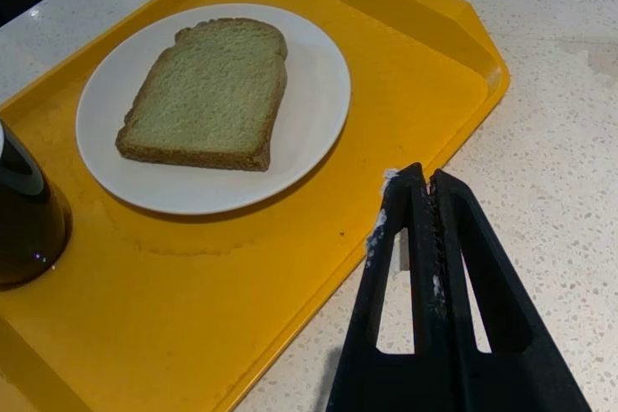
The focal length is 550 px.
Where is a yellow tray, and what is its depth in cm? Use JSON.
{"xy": [95, 365], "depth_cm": 32.6}
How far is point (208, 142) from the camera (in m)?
0.376
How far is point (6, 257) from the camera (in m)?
0.324
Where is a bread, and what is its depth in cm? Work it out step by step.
Pixel: (201, 116)
Endpoints: (143, 85), (281, 98)
Size in the image = √((281 − 143)² + (98 − 85)²) = 139 px
Physical size ≈ 10.2 cm
Distance = focal length × physical size / size in the image = 550 × 10.2 / 139 = 40.4 cm
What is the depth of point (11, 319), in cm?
34.1
